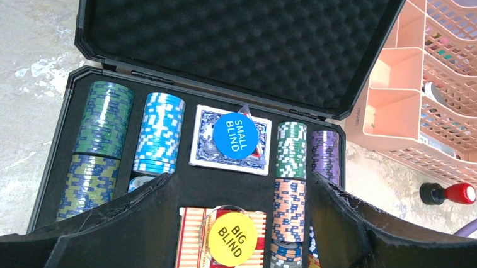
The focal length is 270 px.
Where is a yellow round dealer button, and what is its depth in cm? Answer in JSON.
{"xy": [232, 236], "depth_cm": 26.0}
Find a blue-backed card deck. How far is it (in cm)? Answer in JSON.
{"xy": [206, 156], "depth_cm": 28.1}
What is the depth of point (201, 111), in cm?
29.2
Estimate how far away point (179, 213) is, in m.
0.264
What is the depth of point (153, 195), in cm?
11.0
